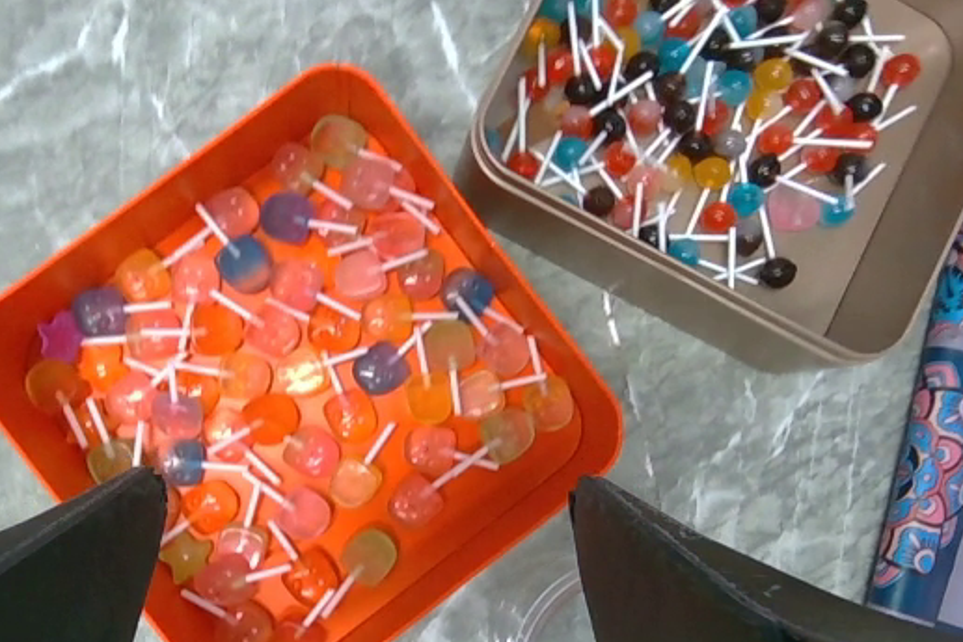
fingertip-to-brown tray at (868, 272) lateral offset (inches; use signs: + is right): +8
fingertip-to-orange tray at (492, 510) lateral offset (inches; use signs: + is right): +2
